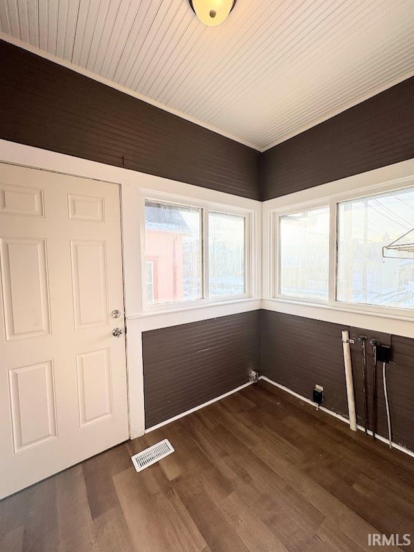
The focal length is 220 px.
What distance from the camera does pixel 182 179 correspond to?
205 centimetres

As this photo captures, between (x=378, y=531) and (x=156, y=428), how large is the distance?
1.58 metres

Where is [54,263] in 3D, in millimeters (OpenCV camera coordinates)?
(-1039, -86, 1490)

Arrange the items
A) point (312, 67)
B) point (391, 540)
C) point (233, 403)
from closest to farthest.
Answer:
1. point (391, 540)
2. point (312, 67)
3. point (233, 403)

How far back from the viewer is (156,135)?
6.24ft

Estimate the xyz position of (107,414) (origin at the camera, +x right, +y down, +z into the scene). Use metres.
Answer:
(-0.79, 1.10, 1.74)

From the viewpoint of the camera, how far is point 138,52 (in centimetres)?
143

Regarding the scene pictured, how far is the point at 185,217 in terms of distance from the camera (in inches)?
86.2

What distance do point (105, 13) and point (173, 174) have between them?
981mm

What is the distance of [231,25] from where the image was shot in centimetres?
126

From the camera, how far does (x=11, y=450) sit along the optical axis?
4.57 ft

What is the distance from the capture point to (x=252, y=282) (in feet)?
8.97

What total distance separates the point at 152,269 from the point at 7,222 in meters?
1.01

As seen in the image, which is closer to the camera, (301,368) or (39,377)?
(39,377)

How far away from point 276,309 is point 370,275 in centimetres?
100

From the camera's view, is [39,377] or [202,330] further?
[202,330]

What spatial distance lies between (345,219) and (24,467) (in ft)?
10.3

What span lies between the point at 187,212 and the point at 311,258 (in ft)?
4.60

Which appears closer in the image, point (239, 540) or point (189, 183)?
point (239, 540)

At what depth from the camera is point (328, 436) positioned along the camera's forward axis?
187 cm

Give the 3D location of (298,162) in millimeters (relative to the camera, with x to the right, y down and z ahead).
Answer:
(970, -1196, 2324)

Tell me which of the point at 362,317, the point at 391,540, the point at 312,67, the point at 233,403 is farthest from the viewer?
the point at 233,403

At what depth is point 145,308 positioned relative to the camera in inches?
76.0
